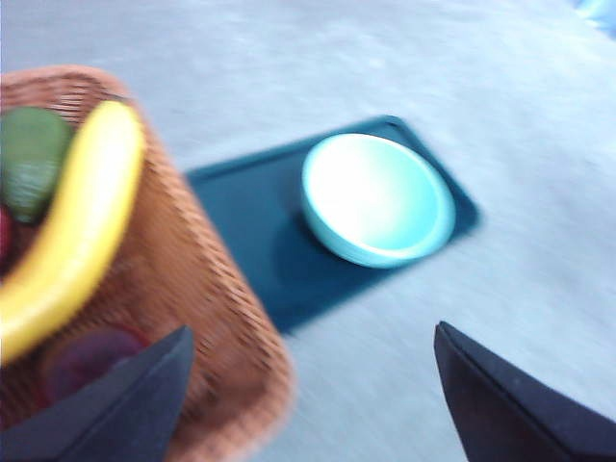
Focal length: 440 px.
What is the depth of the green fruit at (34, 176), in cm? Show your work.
True span ≈ 7.6 cm
Endpoints: (33, 223), (37, 108)
Span in pixels = √((37 − 33)² + (223 − 108)²) = 115 px
Distance = focal length × true span / span in pixels = 440 × 7.6 / 115 = 29.1 cm
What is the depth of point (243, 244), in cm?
35.2
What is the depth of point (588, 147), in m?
0.589
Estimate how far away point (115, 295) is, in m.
0.300
